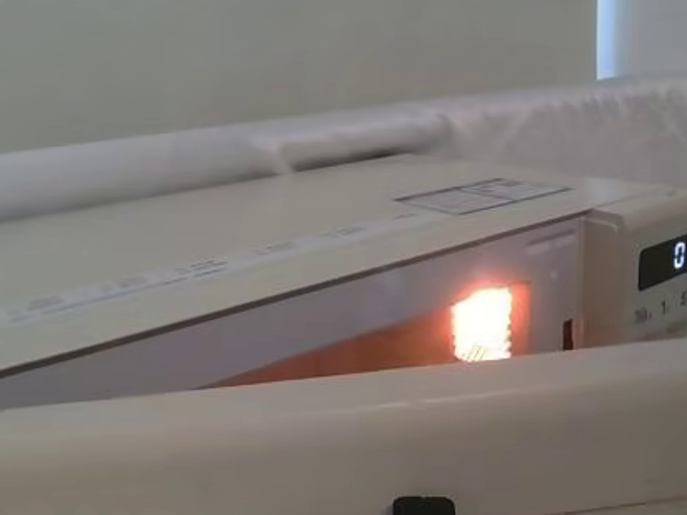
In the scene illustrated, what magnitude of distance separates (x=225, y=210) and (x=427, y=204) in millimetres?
127

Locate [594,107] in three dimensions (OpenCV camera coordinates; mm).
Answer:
(287, -172, 746)

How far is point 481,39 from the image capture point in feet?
2.57

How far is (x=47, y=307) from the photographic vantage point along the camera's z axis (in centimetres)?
26.2

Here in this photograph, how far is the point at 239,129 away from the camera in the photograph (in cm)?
54.4

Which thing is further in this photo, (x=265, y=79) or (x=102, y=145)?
(x=265, y=79)

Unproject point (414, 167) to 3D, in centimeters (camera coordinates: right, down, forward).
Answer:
(5.6, -7.1, 52.4)

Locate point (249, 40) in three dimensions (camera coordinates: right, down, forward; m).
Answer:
(-0.086, -0.200, 0.624)

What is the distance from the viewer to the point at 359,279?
10.62 inches

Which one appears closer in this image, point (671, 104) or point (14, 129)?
point (14, 129)

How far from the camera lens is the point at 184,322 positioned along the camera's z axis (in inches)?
9.21

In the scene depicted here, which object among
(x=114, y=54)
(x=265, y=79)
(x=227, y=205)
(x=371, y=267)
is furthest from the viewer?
(x=265, y=79)

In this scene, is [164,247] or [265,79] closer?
[164,247]

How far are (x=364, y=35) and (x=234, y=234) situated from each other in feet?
1.33

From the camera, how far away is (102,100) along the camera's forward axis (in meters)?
0.57

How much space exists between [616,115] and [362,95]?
30.6 centimetres

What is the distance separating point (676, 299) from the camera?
14.68 inches

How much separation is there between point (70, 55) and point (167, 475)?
47.1 centimetres

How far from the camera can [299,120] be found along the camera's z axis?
576 mm

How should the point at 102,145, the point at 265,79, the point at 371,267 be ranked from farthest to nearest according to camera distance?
1. the point at 265,79
2. the point at 102,145
3. the point at 371,267

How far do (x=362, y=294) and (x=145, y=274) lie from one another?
9.9 cm

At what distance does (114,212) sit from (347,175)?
0.564 ft

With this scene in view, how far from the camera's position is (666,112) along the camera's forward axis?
808mm
